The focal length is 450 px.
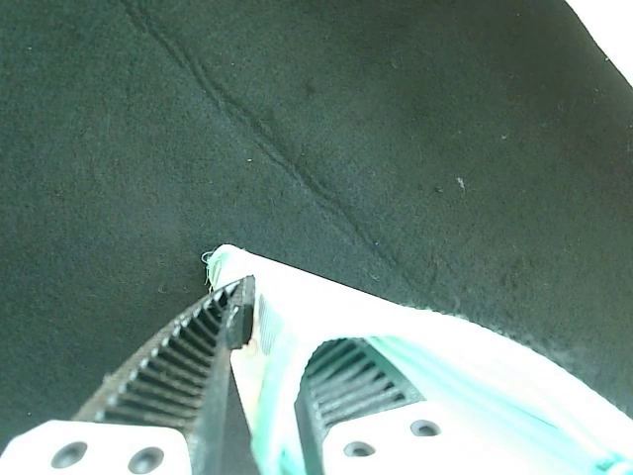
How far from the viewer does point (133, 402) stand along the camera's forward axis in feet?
0.287

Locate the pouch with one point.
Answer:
(415, 321)

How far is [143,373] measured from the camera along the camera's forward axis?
0.094m

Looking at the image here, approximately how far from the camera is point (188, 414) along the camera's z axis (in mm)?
86

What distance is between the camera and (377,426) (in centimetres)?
7.5

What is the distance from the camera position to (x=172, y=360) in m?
0.100

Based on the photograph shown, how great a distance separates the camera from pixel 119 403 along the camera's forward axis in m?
0.086

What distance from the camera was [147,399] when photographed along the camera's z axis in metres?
0.089

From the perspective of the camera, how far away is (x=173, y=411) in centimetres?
8.6
